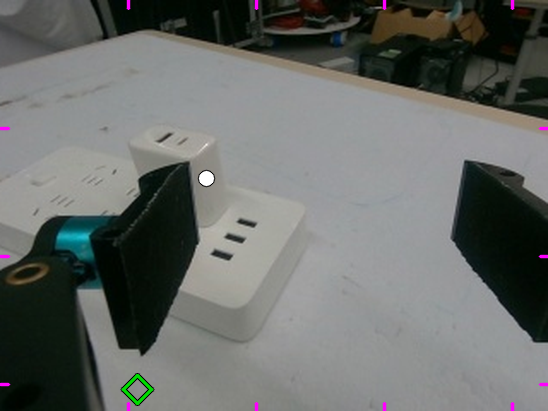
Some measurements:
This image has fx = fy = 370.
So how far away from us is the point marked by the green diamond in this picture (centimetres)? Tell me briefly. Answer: It's about 17.8 centimeters away.
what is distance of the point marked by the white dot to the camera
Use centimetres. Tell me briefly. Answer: It's about 20.5 centimeters away.
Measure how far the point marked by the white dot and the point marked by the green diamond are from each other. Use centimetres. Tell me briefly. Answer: My estimate is 10.9 centimeters.
